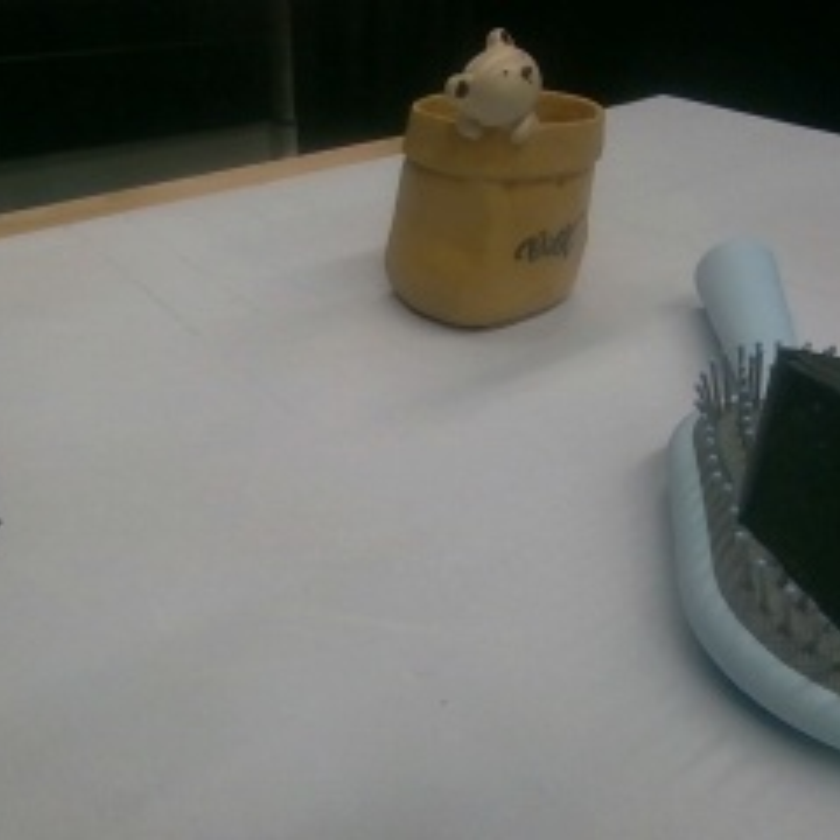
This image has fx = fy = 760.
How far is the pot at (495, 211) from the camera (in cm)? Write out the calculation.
Actual span ≈ 10.0 cm
Edges: (472, 326), (518, 46)
Apparent span = √((518 − 472)² + (326 − 46)²) = 284 px
Distance = focal length × actual span / apparent span = 760 × 10.0 / 284 = 26.8 cm
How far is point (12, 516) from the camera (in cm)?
21.6
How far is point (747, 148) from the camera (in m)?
0.52
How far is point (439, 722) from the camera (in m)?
0.16
